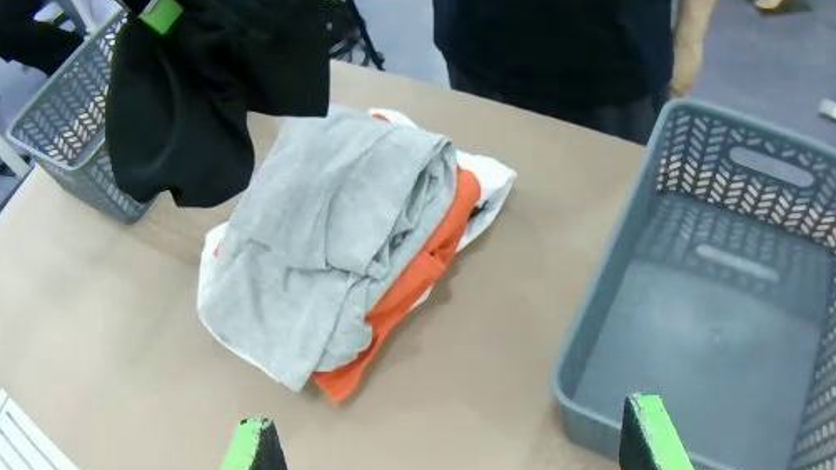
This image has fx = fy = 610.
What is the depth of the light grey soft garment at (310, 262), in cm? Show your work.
Physical span ≈ 23.8 cm
Edge pixels: (255, 359), (390, 126)
Span in pixels = √((390 − 255)² + (359 − 126)²) = 269 px
Depth = focal length × physical span ÷ span in pixels = 610 × 23.8 ÷ 269 = 54.0 cm
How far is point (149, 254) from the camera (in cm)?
64.0
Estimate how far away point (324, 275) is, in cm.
49.2
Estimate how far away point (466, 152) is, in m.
0.60
